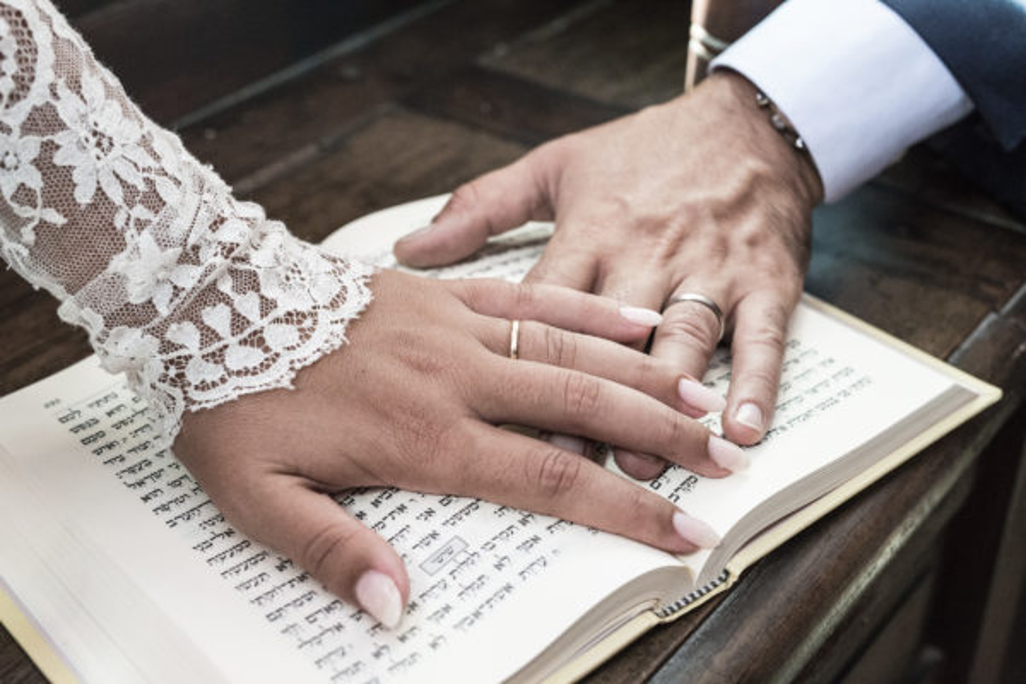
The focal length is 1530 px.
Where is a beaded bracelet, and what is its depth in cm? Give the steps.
Position in the image: (780, 122)
Edge pixels: (756, 91), (804, 151)
Size in the image = sqrt((804 - 756)^2 + (151 - 91)^2) = 77 px
Physical size: about 3.1 cm
Distance = focal length * physical size / size in the image = 1530 * 3.1 / 77 = 61.6 cm
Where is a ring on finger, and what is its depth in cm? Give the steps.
Position in the image: (703, 303)
Edge pixels: (674, 294), (725, 322)
Size in the image = sqrt((725 - 674)^2 + (322 - 294)^2) = 58 px
Physical size: about 2.1 cm
Distance = focal length * physical size / size in the image = 1530 * 2.1 / 58 = 55.4 cm
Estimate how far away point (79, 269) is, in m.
0.46
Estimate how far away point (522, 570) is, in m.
0.46
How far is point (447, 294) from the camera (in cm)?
51.9
